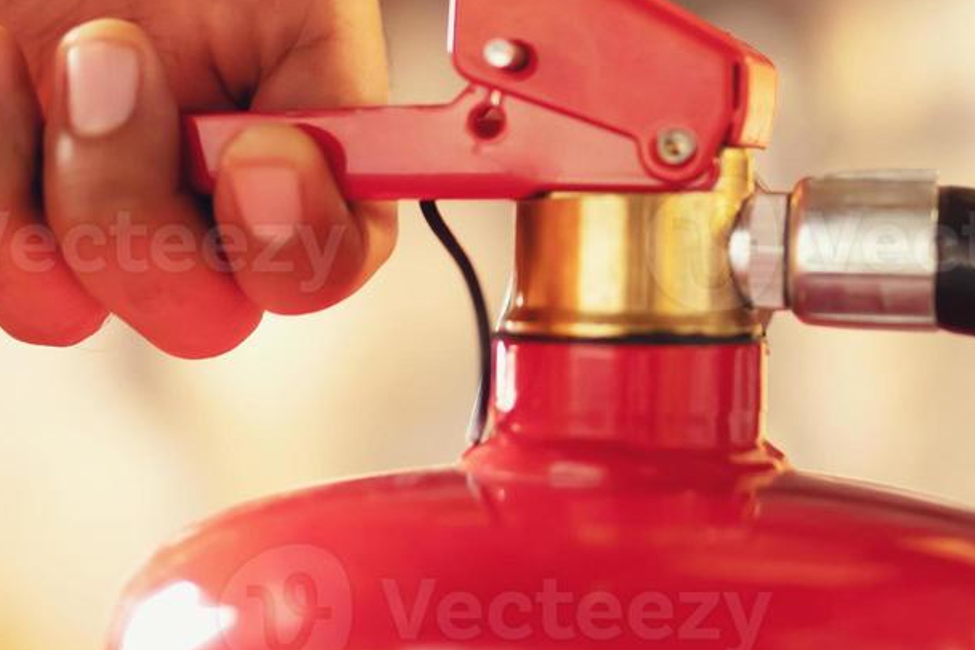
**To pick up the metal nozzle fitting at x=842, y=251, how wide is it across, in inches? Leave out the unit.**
0.8

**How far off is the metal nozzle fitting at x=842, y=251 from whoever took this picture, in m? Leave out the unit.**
0.383

